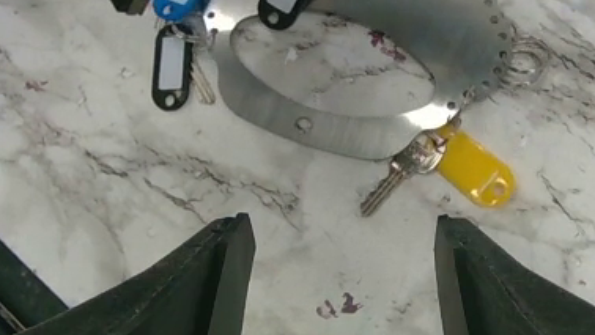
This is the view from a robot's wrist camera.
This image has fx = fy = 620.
### If the black tag near (x=172, y=68) were shoved sideways into the yellow-tagged key near (x=469, y=164), which side of the black tag near (x=172, y=68) would take the hit, left or right, as the camera sees it?
A) right B) left
A

### If a flashlight at the black tag near (x=172, y=68) were aimed straight at the yellow-tagged key near (x=469, y=164), which way across the photo would its beam point, right or left?
A) right B) left
A

